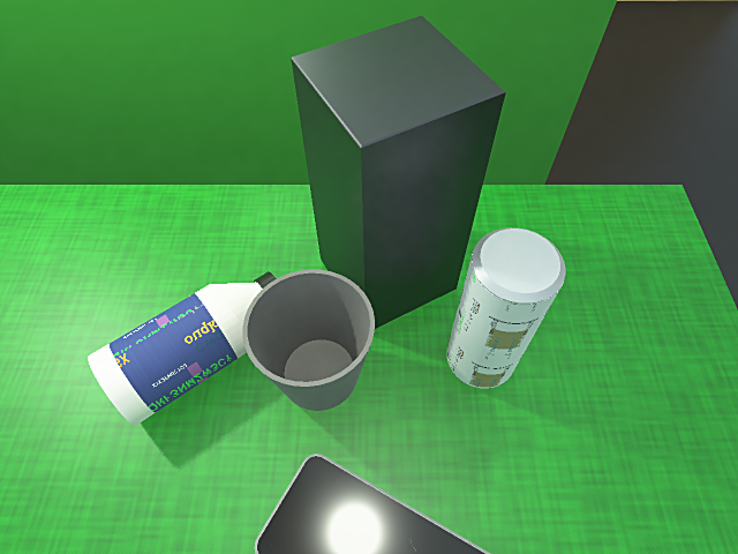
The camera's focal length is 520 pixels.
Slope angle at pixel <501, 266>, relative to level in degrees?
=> 0
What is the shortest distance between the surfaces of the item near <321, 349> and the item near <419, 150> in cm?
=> 0.7
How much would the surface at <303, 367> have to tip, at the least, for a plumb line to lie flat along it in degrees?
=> 90
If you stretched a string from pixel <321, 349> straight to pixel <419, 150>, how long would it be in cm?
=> 19.1
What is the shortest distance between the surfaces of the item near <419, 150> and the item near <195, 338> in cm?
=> 4.6
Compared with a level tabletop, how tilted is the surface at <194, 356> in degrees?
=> 51
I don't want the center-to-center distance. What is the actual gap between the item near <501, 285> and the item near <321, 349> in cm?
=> 5.7
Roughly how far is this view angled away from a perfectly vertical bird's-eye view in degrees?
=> 33
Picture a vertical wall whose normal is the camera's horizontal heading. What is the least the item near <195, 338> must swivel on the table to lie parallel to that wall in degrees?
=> 38
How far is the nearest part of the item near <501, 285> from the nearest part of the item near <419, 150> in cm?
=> 3.6
